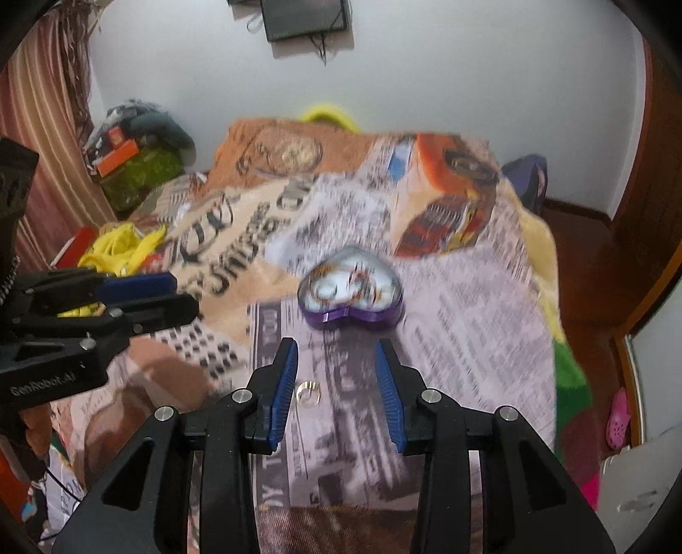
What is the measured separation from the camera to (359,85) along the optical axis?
3.381ft

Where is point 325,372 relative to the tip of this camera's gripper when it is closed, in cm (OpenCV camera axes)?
(-0.7, 4.0, 8.6)

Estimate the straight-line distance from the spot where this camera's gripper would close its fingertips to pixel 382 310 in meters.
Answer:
0.107

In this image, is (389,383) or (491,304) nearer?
(389,383)

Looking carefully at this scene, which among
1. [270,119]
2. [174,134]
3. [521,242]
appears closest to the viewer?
[521,242]

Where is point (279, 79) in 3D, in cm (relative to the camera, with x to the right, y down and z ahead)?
(-27.4, -104.7, 105.0)

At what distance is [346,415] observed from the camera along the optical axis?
0.182 m

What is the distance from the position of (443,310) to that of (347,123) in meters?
1.266

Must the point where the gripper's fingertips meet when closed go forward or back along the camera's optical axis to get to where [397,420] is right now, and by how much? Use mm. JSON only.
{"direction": "back", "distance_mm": 56}

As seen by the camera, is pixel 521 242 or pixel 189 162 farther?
pixel 189 162

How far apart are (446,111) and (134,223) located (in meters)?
1.544

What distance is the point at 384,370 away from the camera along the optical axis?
104 mm

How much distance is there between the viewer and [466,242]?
316 mm

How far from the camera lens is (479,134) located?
1.067 metres

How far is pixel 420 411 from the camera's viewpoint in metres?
0.073

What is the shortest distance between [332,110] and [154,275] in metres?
1.348

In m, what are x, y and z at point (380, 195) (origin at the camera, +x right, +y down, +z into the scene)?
(0.070, -0.125, 0.365)

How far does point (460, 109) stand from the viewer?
998mm

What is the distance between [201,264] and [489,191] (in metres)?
0.533

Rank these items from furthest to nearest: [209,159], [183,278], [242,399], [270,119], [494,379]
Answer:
[209,159]
[270,119]
[183,278]
[494,379]
[242,399]

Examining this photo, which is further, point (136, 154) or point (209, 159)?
point (209, 159)

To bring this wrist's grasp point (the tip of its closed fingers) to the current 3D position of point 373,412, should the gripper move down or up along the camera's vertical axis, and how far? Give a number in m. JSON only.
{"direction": "down", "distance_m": 0.062}

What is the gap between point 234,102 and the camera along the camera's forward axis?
1157 millimetres

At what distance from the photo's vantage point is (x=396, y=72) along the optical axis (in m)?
0.937

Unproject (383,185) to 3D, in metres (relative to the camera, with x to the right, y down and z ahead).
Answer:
(0.102, -0.192, 0.495)

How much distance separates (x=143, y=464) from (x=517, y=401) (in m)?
0.244

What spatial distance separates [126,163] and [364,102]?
4.437 feet
